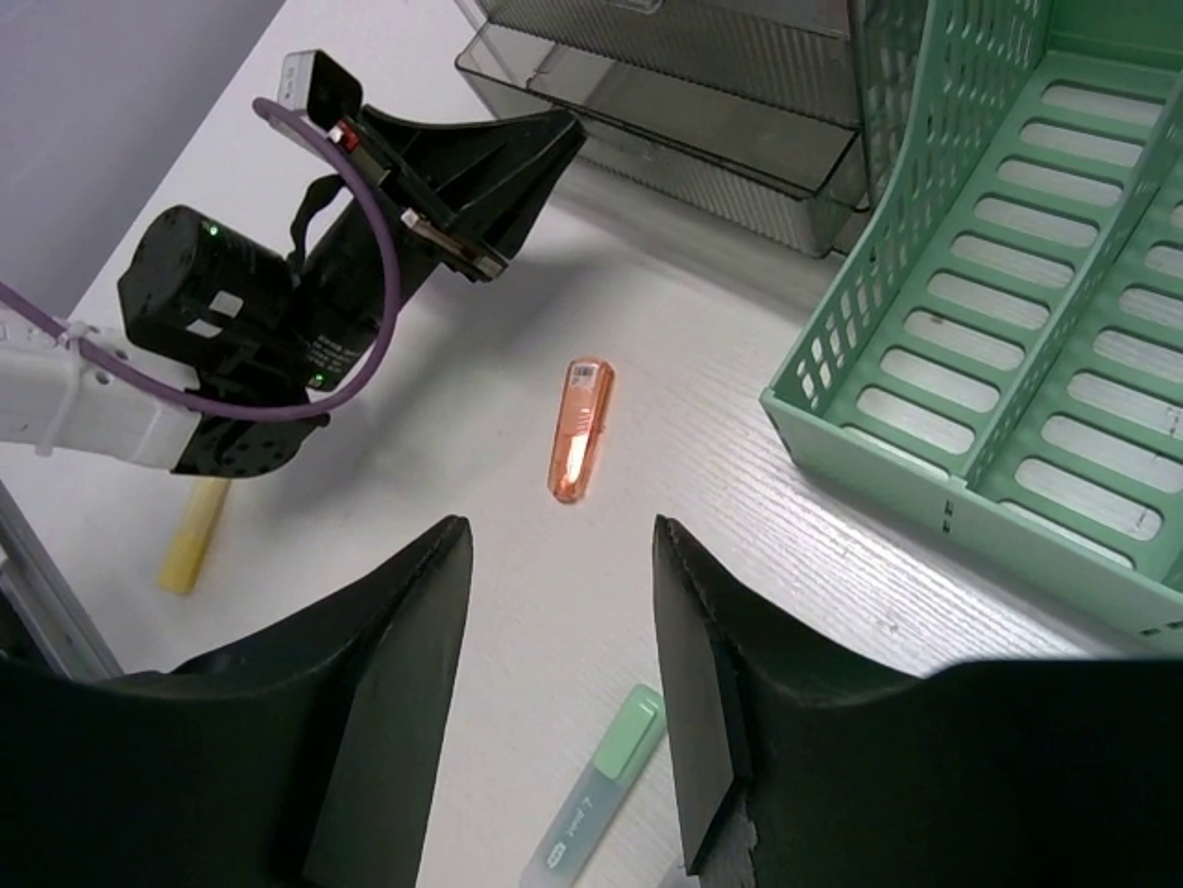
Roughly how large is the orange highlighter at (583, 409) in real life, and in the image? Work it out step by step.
Physical size ≈ 8.7 cm
Endpoints: (565, 502), (594, 357)
Size in pixels = √((594 − 565)² + (502 − 357)²) = 148 px
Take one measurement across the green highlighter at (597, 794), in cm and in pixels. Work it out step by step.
Physical size ≈ 2.3 cm
Endpoints: (578, 783), (619, 808)
Size in pixels = √((619 − 578)² + (808 − 783)²) = 48 px
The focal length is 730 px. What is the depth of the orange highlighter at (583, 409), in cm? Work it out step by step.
Distance from the camera = focal length × physical size ÷ size in pixels = 730 × 8.7 ÷ 148 = 42.9 cm
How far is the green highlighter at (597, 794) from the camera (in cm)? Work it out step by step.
Distance from the camera = focal length × physical size ÷ size in pixels = 730 × 2.3 ÷ 48 = 35.0 cm
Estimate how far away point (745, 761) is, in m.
0.067
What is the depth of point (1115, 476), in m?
0.313
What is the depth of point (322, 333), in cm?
39.8
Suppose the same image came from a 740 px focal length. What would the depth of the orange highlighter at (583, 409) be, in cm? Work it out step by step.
Distance from the camera = focal length × physical size ÷ size in pixels = 740 × 8.7 ÷ 148 = 43.5 cm
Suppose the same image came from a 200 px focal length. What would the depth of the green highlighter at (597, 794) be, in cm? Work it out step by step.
Distance from the camera = focal length × physical size ÷ size in pixels = 200 × 2.3 ÷ 48 = 9.6 cm
